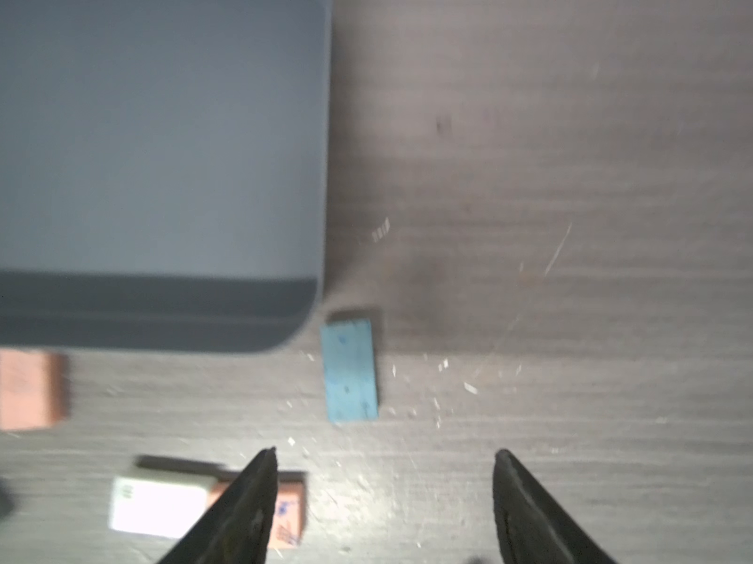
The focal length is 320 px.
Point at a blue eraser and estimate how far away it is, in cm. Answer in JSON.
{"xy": [351, 388], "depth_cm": 16.1}
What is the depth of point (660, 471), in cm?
16.2
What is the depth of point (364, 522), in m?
0.163
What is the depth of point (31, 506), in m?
0.164
